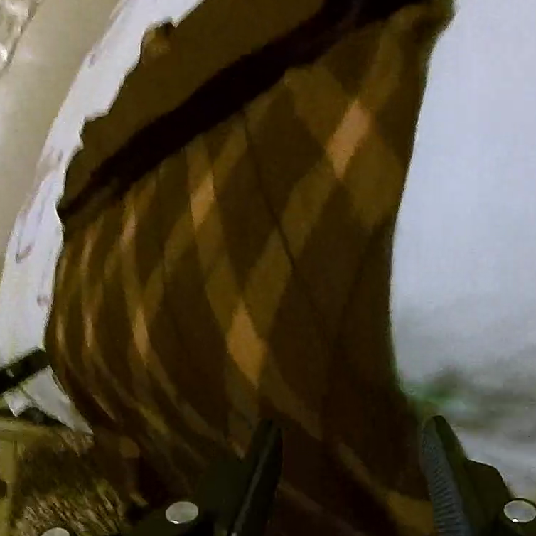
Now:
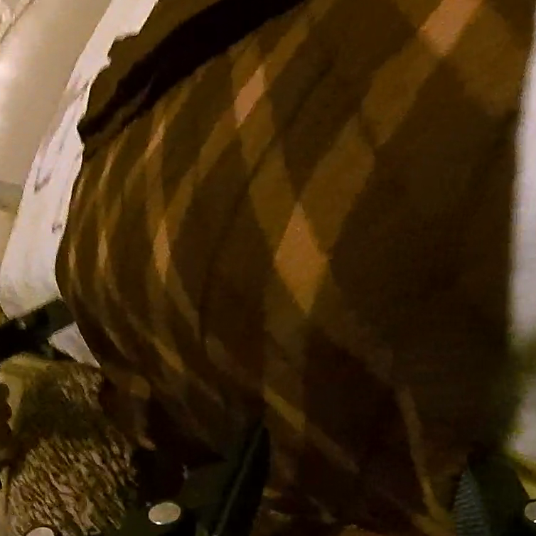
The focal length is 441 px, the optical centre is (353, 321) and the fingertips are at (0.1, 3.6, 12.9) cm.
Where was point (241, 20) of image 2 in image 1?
[193, 122]
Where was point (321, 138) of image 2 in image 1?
[255, 245]
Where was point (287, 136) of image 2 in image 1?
[231, 240]
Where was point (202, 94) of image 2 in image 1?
[165, 190]
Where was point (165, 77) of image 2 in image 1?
[132, 172]
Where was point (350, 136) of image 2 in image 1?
[274, 245]
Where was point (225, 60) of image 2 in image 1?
[182, 161]
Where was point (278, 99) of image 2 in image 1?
[224, 206]
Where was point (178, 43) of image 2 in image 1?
[141, 142]
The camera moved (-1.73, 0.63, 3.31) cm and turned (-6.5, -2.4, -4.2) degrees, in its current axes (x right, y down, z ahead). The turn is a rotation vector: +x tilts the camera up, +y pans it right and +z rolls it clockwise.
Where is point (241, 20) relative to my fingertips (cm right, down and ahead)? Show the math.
In image 1: (193, 122)
Lens distortion: too large to triangulate
Depth by eye ≈ 16.3 cm
Right of the camera ≈ -5.2 cm
Down from the camera ≈ -13.9 cm
From the fingertips = (right, down, depth) − fingertips = (-5.2, -13.9, 16.3) − (0.1, 3.6, 12.9) = (-5.3, -17.5, 3.4) cm
Is that point where the fingertips would close? no
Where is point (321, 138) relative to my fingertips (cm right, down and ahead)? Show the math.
In image 1: (255, 245)
Lens distortion: too large to triangulate
Depth by eye ≈ 11.9 cm
Right of the camera ≈ -0.9 cm
Down from the camera ≈ -5.3 cm
From the fingertips = (right, down, depth) − fingertips = (-0.9, -5.3, 11.9) − (0.1, 3.6, 12.9) = (-1.0, -8.9, -1.0) cm
Is that point where the fingertips would close? no
